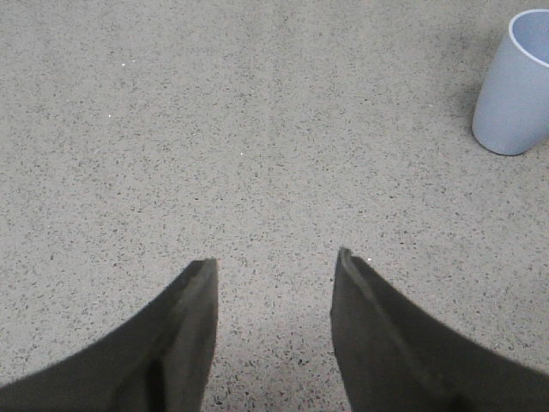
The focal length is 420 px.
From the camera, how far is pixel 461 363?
2.65 inches

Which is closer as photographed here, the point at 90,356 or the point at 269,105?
the point at 90,356

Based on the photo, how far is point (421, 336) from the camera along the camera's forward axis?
7.6 centimetres

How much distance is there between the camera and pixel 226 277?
1.025ft

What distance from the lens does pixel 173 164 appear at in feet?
1.23

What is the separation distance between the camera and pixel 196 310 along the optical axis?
94 mm

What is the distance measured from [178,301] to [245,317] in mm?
216

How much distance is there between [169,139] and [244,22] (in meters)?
0.19

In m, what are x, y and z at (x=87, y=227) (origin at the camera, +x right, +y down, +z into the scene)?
(-0.149, 0.032, 0.335)

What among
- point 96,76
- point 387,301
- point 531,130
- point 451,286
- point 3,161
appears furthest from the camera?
point 96,76

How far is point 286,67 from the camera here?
0.45m

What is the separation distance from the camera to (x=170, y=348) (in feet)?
0.25

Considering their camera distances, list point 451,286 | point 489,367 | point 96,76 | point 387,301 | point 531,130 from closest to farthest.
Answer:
point 489,367, point 387,301, point 451,286, point 531,130, point 96,76

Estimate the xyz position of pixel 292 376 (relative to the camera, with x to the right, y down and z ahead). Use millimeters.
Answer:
(11, 123, 274)

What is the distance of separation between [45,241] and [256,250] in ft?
0.53

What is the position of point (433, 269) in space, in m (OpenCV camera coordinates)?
(0.120, 0.062, 0.320)

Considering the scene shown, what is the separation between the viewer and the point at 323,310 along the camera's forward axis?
30.0cm

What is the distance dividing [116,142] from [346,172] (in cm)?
21.1

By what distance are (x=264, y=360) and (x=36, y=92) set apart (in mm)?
343

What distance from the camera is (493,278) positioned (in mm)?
316

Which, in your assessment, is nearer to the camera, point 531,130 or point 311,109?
point 531,130

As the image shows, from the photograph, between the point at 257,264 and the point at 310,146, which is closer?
the point at 257,264

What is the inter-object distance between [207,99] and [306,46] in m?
0.14
